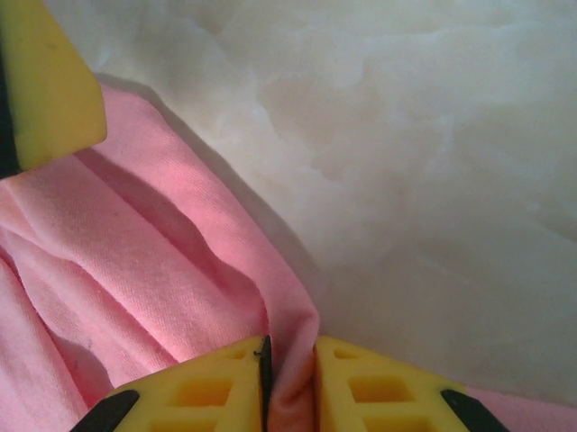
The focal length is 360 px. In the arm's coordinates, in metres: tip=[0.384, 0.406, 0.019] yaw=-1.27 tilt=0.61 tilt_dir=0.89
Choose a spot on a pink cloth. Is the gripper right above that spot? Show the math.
Pink cloth: pixel (137, 269)
Spot straight below the gripper: (291, 353)
Gap right in the image ≈ -0.047 m
Gap up in the image ≈ 0.021 m
Image right, in the arm's axes = (cos(yaw), sin(yaw)) = (cos(-1.27), sin(-1.27)) = (0.296, -0.955)
Image up, in the arm's axes = (-sin(yaw), cos(yaw)) = (0.955, 0.296)
Move = gap right × image right + gap up × image up = -0.047 × (0.296, -0.955) + 0.021 × (0.955, 0.296) = (0.006, 0.051) m
New position = tip + move = (0.384, 0.406) + (0.006, 0.051) = (0.390, 0.457) m
Distance to move = √(0.006² + 0.051²) = 0.051 m
Lined up (within 0.02 m)? 0.051 ≥ 0.02, so no
